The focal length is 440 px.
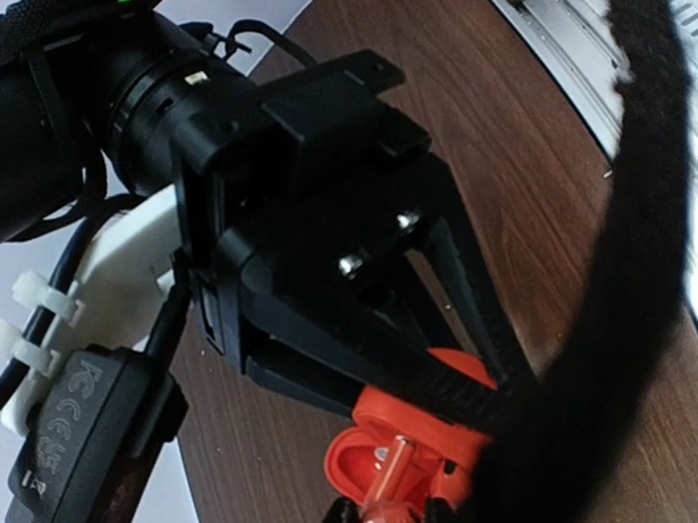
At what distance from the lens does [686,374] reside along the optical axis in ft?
0.664

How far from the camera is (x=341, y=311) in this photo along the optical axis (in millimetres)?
93

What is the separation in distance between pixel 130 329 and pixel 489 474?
101 mm

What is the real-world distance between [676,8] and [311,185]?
11.95 inches

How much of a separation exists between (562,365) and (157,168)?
0.258 meters

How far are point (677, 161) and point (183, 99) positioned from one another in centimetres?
26.9

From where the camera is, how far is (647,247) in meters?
0.230

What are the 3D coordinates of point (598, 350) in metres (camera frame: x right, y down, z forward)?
(0.156, 0.055, 0.245)

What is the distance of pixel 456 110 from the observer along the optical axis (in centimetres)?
34.2

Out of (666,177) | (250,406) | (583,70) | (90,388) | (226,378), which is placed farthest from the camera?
(226,378)

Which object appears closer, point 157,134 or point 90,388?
point 90,388

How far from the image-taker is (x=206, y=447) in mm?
574

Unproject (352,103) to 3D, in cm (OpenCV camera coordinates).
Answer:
(0.0, -3.5, 9.5)

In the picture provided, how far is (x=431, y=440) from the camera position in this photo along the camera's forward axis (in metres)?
0.099

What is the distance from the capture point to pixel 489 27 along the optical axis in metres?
0.327

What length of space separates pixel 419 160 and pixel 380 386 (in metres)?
0.060

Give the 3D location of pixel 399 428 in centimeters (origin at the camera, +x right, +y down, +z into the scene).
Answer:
(1.2, 4.0, 10.1)

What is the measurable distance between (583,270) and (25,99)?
296 mm

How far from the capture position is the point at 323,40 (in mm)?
485

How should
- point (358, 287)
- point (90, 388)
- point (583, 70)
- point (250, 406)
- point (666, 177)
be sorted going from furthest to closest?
point (250, 406) > point (583, 70) > point (666, 177) > point (358, 287) > point (90, 388)

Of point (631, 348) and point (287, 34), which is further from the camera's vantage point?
point (287, 34)

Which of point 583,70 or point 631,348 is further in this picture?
point 583,70

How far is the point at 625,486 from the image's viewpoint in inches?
8.51
